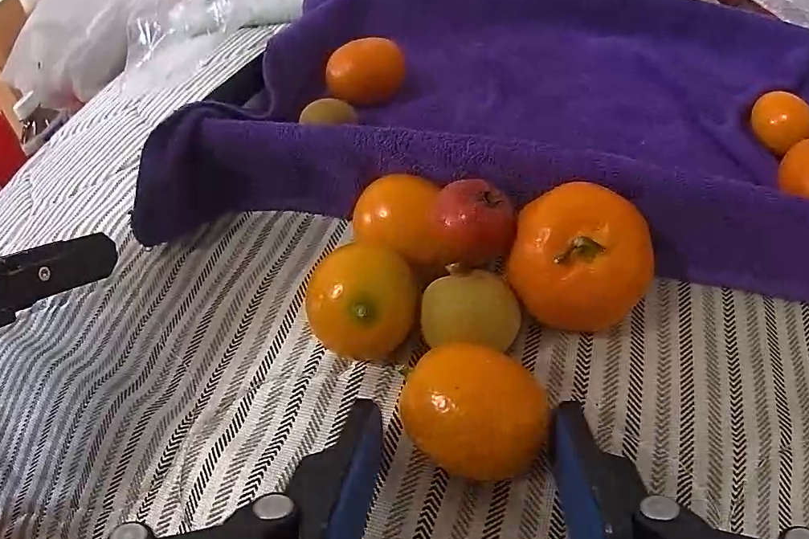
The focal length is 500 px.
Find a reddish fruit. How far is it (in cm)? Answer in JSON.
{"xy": [473, 222], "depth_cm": 13.0}
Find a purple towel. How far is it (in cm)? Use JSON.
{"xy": [578, 77], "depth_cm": 23.7}
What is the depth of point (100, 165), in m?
0.246
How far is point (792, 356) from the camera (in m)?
0.133
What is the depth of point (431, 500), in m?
0.116
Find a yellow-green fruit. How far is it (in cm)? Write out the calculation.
Position in the image: (469, 310)
Opposite edges: (420, 308), (520, 313)
Apparent size = √((520 - 420)² + (313 - 308)²) = 100 px
Real size ≈ 2.7 cm
Depth = focal length · real size / apparent size = 500 · 2.7 / 100 = 13.5 cm
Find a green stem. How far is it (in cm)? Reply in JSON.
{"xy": [582, 254], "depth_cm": 12.2}
